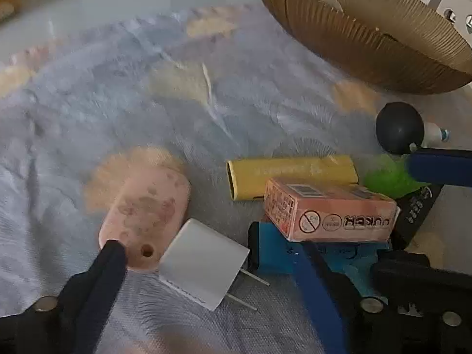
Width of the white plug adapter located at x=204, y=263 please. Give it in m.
approx. 0.028 metres
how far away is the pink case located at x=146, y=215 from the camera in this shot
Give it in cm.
approx. 13.6 centimetres
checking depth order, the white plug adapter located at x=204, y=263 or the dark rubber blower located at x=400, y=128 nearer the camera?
the white plug adapter
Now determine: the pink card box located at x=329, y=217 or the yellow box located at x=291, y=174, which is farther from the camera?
the yellow box
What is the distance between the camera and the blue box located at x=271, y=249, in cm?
approx. 13.2 centimetres
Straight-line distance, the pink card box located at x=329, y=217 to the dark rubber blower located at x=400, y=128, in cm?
approx. 11.3 centimetres
